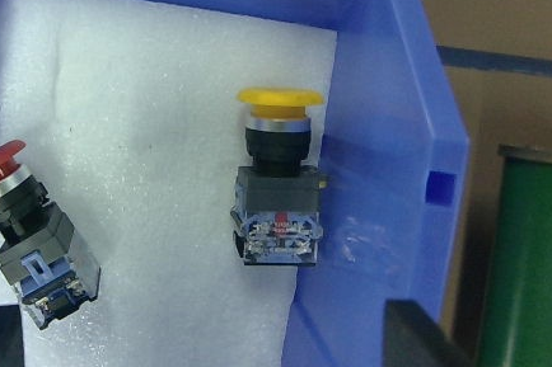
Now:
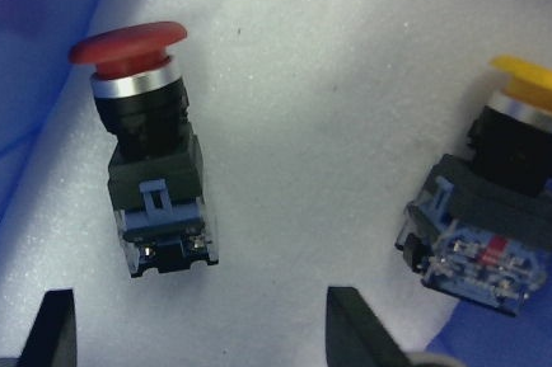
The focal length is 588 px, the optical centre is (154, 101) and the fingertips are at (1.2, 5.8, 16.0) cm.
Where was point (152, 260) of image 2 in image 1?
[52, 312]
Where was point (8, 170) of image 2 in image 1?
out of view
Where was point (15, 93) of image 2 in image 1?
out of view
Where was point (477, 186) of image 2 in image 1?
[252, 182]
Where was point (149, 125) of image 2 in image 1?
[15, 216]
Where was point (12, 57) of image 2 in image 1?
out of view
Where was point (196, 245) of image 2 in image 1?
[78, 290]
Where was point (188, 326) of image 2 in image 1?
[110, 358]
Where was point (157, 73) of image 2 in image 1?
[11, 178]
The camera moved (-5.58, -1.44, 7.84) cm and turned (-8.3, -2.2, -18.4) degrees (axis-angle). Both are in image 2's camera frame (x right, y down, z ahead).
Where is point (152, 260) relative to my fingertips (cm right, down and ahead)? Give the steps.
Match in image 1: (52, 312)
Lens distortion: small
Without the rotation = (52, 312) rotated by (8.3, 2.2, 18.4) degrees = (33, 183)
Shift in x = 33 - 152 = -119 px
Pixels from centre = 33 - 154 = -121 px
Depth = (focal length × move right - pixels from centre × move ahead) / shift = (588 × (-5.58) - (-121) × 7.84) / (-119) = (-3281.04 - (-948.64)) / (-119) = -2332.4 / (-119) = 19.6 cm
Right of the camera = (x - centre x) × depth / focal length = (152 - 154) × 19.6 / 588 = -0.1 cm
Down from the camera = (y - centre y) × depth / focal length = (260 - 101) × 19.6 / 588 = 5.3 cm
Offset = (right, down, depth) - fingertips = (-0.1, 5.3, 19.6) - (1.2, 5.8, 16.0) = (-1.3, -0.5, 3.6) cm
If I closed now, would that point be between the fingertips? no
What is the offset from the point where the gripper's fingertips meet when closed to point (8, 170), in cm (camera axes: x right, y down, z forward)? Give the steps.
Match in image 1: out of view, so can't triangulate
Estimated depth ≈ 20.3 cm
Right of the camera = (x - centre x) × depth / focal length = (8 - 154) × 20.3 / 588 = -5.0 cm
Down from the camera = (y - centre y) × depth / focal length = (170 - 101) × 20.3 / 588 = 2.4 cm
Offset = (right, down, depth) - fingertips = (-5.0, 2.4, 20.3) - (1.2, 5.8, 16.0) = (-6.2, -3.4, 4.3) cm
If I closed now, would that point be between the fingertips? no
